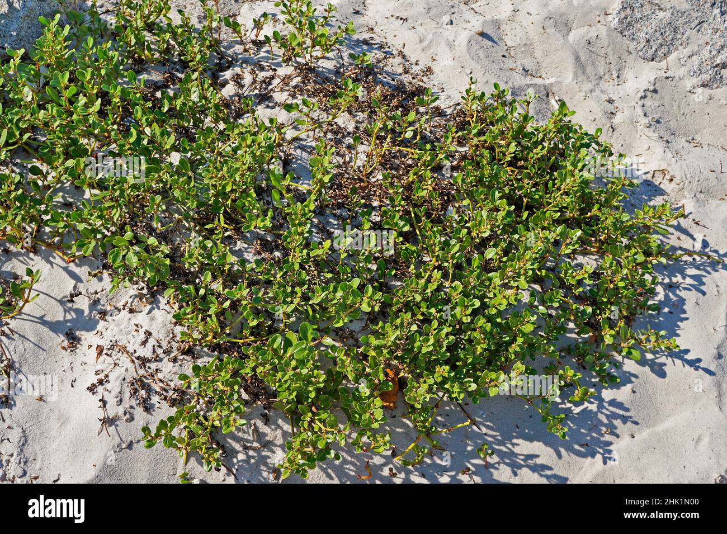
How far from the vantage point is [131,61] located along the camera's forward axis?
13.3ft

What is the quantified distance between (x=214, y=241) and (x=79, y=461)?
1.45 metres

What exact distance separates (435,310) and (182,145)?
2004mm

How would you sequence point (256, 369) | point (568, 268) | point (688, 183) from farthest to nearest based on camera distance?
point (688, 183), point (568, 268), point (256, 369)

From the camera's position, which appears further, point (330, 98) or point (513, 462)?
point (330, 98)

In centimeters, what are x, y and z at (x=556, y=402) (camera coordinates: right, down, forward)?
(117, 82, 309)

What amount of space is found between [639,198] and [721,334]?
1.12m

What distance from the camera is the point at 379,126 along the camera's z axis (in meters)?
3.62

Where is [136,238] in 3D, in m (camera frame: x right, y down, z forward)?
(-1.47, -0.18, 3.29)

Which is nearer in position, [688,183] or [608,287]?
[608,287]

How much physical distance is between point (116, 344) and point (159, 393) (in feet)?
1.36

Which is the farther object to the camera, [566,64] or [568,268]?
[566,64]

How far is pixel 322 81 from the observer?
411cm

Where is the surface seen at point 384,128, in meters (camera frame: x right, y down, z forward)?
(0.16, -1.05, 3.84)

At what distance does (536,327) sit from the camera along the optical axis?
3311 mm

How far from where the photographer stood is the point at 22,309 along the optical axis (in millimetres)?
3037

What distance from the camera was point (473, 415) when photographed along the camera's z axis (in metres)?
3.01

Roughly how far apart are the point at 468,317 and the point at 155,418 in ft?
6.18

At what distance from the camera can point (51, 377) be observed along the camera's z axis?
294 centimetres

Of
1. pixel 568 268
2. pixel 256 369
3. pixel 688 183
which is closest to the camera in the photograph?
pixel 256 369

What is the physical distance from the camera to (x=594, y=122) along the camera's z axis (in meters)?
4.18

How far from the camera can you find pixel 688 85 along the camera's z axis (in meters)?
4.37

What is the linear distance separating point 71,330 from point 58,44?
2.08 metres
